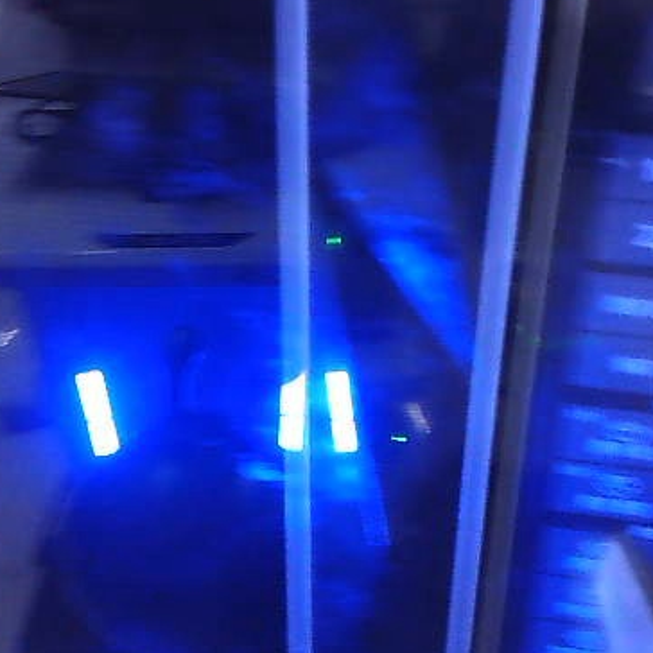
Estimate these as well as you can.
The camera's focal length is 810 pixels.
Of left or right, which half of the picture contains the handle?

right

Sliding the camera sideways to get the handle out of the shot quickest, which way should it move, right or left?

left

